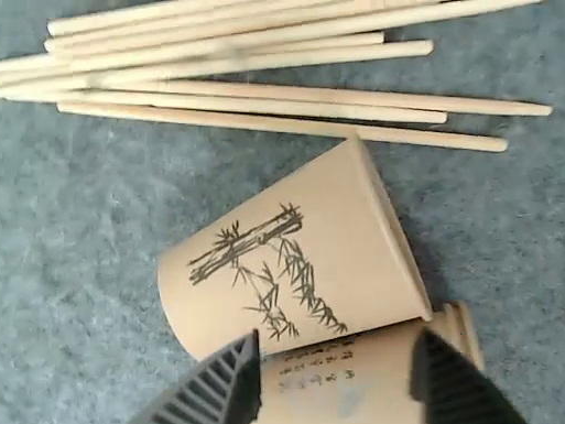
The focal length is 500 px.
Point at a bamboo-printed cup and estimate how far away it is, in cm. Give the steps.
Position in the image: (307, 264)
Edge pixels: (253, 198), (313, 343)
Apparent size = √((313 − 253)² + (343 − 198)²) = 157 px
True size ≈ 5.6 cm
Depth = focal length × true size / apparent size = 500 × 5.6 / 157 = 17.8 cm
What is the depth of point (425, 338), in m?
0.124
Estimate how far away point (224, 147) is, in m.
0.221
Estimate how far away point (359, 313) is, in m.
0.168
